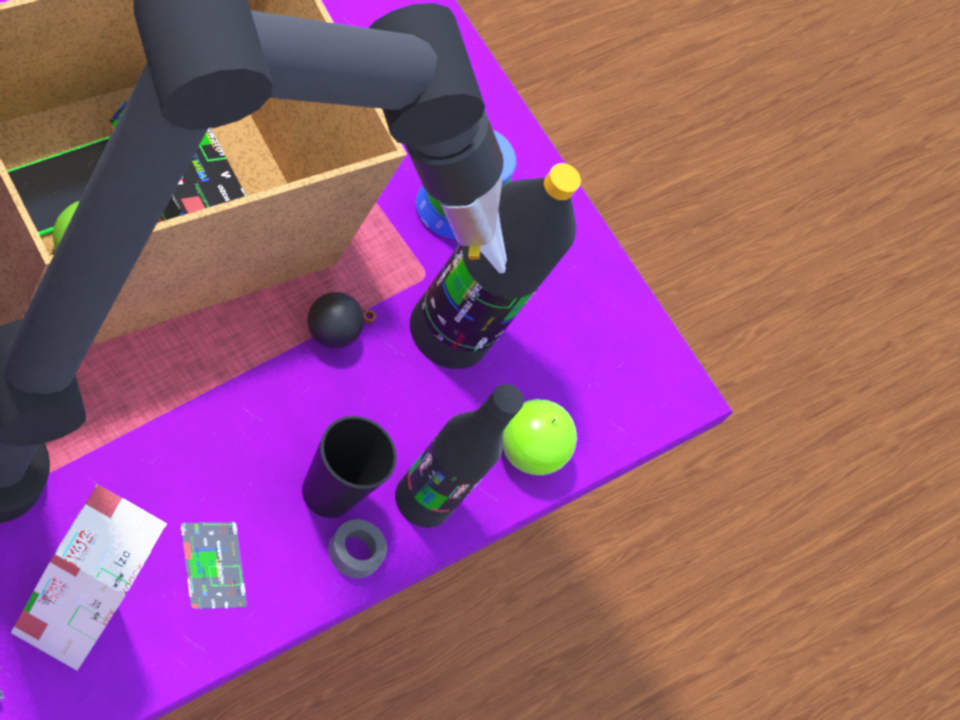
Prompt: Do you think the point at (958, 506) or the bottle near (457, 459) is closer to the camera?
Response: the bottle near (457, 459)

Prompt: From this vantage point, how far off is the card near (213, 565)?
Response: around 2.31 metres

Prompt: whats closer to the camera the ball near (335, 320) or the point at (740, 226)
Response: the ball near (335, 320)

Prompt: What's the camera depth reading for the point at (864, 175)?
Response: around 3.80 metres

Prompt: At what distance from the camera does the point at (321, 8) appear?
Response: around 2.37 metres

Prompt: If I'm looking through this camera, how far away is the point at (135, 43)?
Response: around 2.43 metres

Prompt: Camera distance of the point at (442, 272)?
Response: around 2.43 metres

